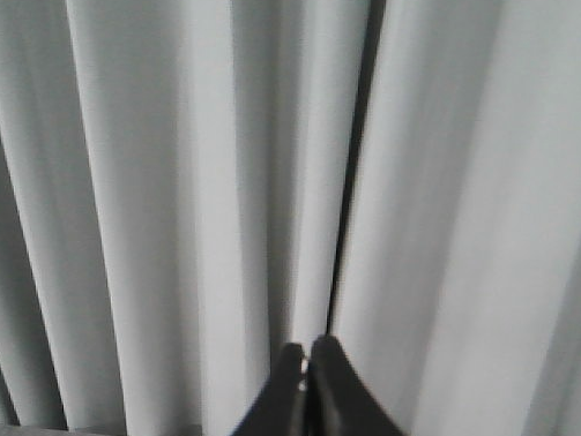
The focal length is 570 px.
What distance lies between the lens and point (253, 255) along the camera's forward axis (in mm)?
581

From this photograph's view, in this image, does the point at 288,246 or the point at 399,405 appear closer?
the point at 288,246

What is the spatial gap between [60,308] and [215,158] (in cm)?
28.7

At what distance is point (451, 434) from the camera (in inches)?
27.25

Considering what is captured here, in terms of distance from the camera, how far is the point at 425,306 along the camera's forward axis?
62.8 centimetres

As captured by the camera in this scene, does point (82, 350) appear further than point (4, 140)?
Yes

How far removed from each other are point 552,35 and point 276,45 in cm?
23.0

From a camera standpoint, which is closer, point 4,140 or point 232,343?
point 4,140

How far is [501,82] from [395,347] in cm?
30.9

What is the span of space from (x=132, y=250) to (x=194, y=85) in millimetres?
196

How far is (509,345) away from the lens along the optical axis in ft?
1.98

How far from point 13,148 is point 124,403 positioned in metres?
0.38

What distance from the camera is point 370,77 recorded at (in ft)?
1.67

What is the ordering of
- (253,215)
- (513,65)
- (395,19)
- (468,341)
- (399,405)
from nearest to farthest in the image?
(395,19) → (513,65) → (253,215) → (468,341) → (399,405)

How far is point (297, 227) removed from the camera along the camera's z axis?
570mm

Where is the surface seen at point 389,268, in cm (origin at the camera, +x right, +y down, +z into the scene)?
(10.2, 5.2, 58.2)

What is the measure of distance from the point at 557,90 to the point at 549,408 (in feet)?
1.22

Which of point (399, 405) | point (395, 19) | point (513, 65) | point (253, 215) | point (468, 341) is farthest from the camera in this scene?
point (399, 405)

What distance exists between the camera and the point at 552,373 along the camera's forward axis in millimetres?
612

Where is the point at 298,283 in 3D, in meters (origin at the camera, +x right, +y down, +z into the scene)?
(0.008, 0.068, 0.590)

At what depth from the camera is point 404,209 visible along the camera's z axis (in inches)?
21.80

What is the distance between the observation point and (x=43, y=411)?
763mm

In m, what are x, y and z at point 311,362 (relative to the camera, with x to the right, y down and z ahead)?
(0.004, 0.026, 0.101)
